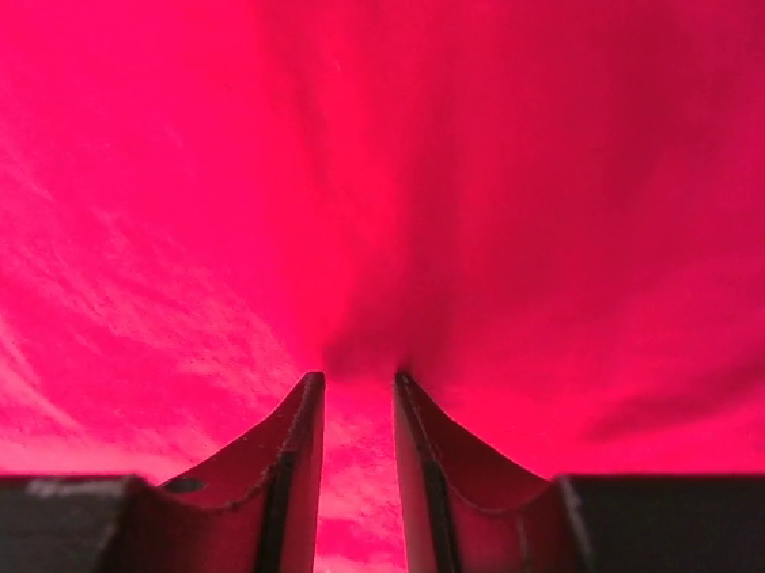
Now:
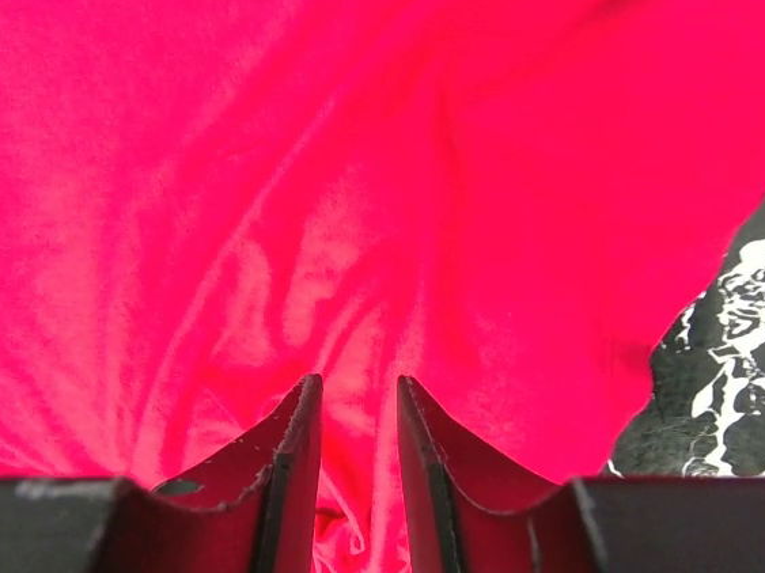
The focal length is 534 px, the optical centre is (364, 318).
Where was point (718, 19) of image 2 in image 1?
out of view
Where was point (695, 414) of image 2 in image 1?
out of view
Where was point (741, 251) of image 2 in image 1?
out of view
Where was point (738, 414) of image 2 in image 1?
out of view
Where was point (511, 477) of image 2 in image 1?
on the gripper
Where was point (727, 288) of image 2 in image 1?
out of view
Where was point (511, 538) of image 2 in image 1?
on the gripper
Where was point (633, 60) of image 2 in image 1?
out of view
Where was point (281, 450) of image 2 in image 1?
on the gripper
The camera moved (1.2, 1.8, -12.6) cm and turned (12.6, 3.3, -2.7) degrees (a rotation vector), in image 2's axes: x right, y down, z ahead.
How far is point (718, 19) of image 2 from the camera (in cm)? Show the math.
In image 1: out of view, so can't triangulate
Depth by eye ≈ 16.2 cm
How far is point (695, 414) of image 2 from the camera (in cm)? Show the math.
In image 1: out of view, so can't triangulate
Depth by eye ≈ 22.8 cm
